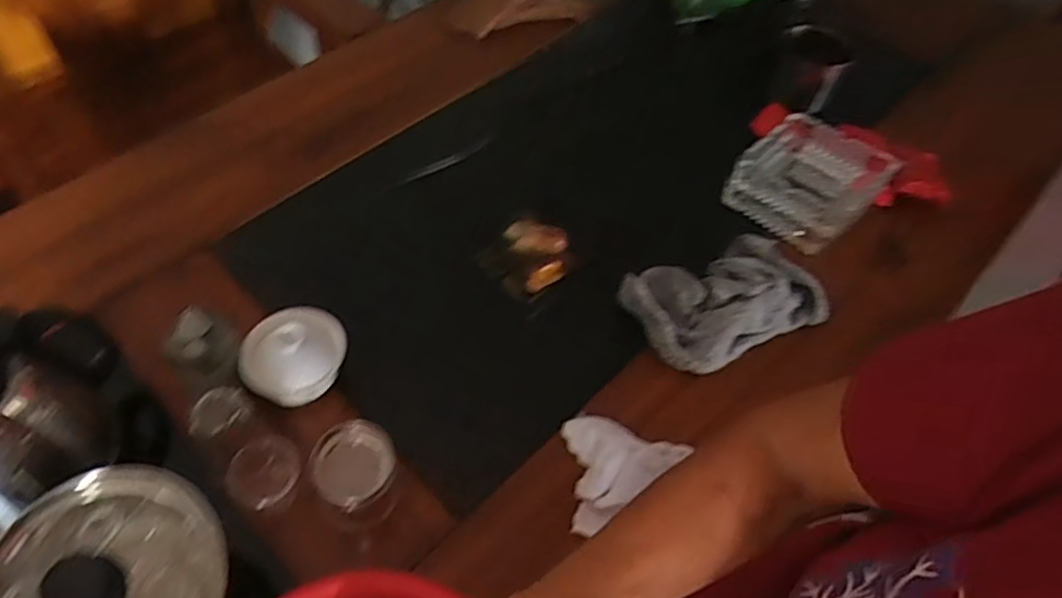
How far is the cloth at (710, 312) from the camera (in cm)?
64.0
